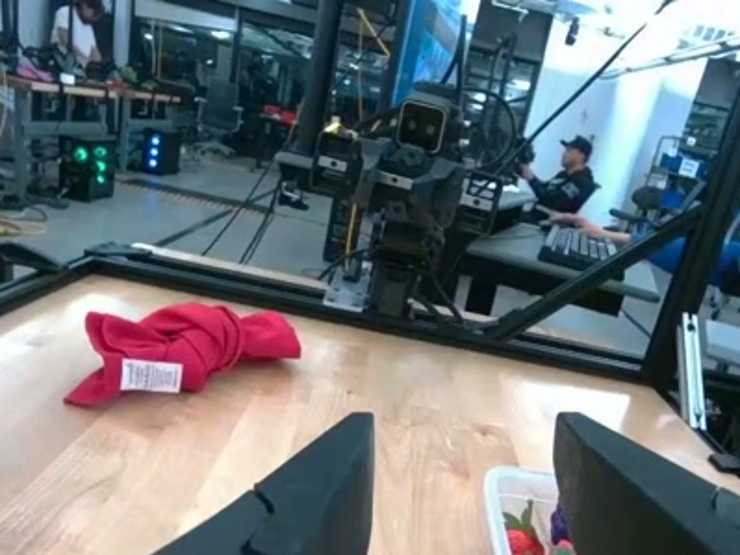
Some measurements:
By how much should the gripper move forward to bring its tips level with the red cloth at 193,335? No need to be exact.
about 38 cm
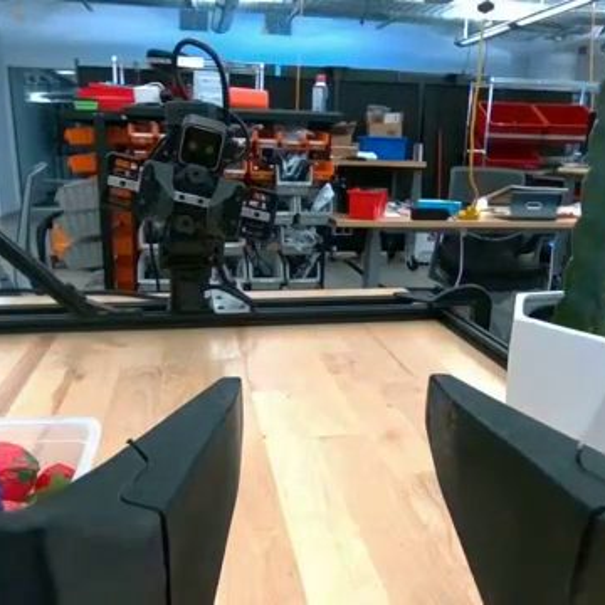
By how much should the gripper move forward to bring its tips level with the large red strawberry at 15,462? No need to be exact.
about 19 cm
